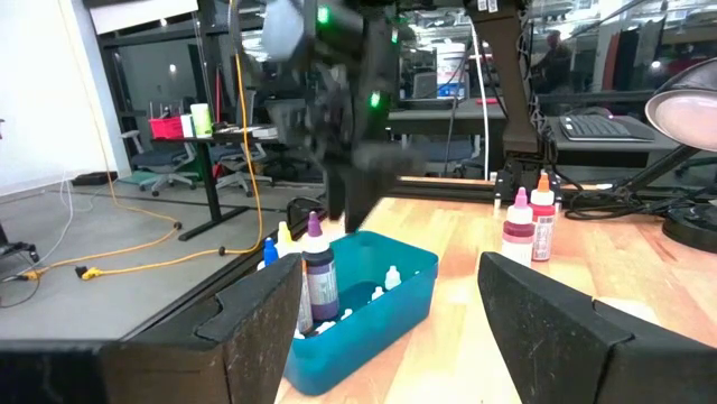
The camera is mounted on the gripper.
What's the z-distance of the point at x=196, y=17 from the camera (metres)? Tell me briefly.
Maybe 3.91 metres.
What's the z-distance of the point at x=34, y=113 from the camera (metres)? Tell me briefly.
Maybe 3.98 metres.
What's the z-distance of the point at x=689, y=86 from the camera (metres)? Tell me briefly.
Maybe 0.43 metres.
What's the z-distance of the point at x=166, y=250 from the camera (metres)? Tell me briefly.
Maybe 2.69 metres.
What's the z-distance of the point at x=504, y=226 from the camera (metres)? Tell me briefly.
Maybe 0.44 metres.
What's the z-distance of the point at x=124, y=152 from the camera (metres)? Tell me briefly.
Maybe 4.56 metres.
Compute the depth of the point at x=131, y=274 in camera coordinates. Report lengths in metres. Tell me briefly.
Roughly 2.37 metres from the viewpoint.
